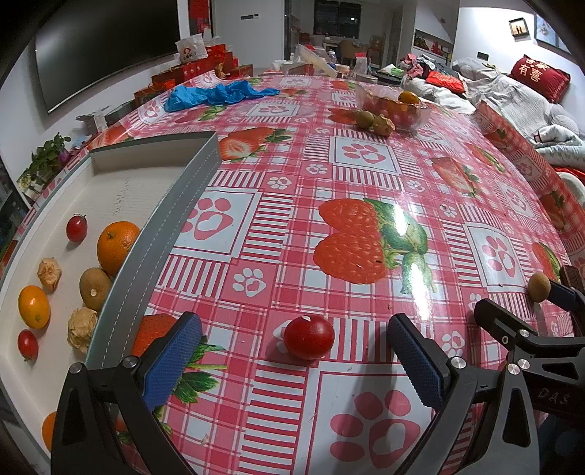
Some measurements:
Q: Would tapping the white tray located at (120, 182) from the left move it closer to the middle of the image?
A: yes
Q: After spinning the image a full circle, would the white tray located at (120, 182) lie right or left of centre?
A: left
